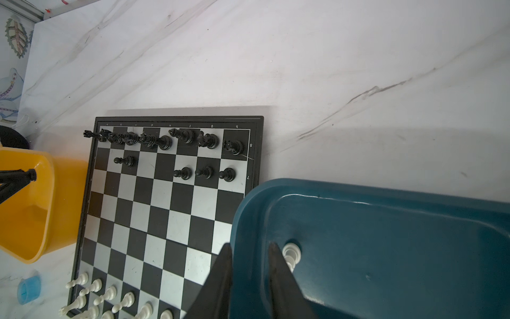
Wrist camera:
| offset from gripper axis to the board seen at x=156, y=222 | 125 mm left, 107 mm down |
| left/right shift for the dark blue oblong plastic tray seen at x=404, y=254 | 146 mm right |
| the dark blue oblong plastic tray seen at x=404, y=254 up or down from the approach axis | down |
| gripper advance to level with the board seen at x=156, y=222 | 121 mm |
